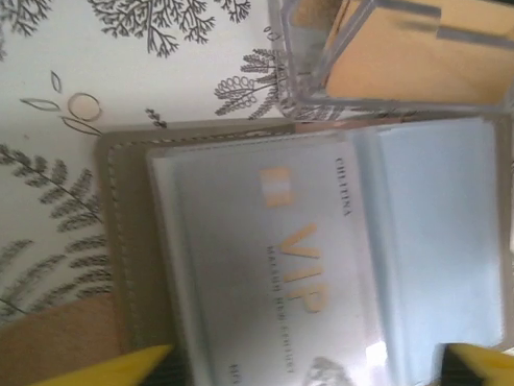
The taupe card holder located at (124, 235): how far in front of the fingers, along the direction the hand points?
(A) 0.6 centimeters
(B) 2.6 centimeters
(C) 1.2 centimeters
(B)
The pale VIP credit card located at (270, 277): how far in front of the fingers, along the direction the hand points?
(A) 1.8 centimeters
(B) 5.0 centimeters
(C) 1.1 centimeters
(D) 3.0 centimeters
(D)
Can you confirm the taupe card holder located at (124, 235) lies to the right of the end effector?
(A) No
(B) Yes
(A)
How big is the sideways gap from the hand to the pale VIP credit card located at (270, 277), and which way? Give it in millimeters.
left: 12 millimeters
